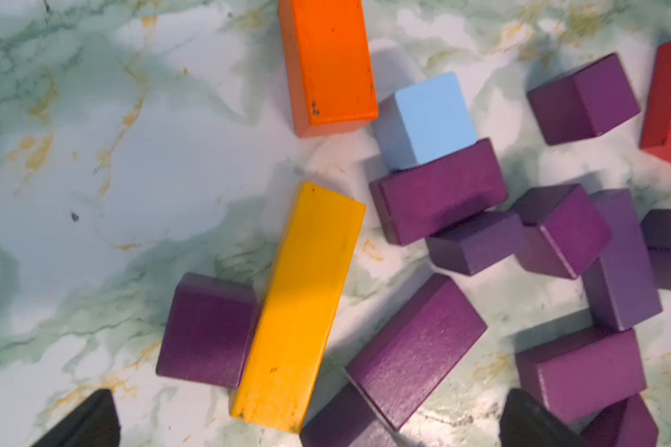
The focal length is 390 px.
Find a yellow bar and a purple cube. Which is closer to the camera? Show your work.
Yellow bar: pixel (297, 307), depth ≈ 15.9 cm
Purple cube: pixel (207, 329), depth ≈ 13.8 cm
Compare the depths: 13.8 < 15.9
Answer: purple cube
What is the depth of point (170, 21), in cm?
17.0
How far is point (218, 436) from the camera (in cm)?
16.3
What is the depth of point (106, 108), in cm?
16.2
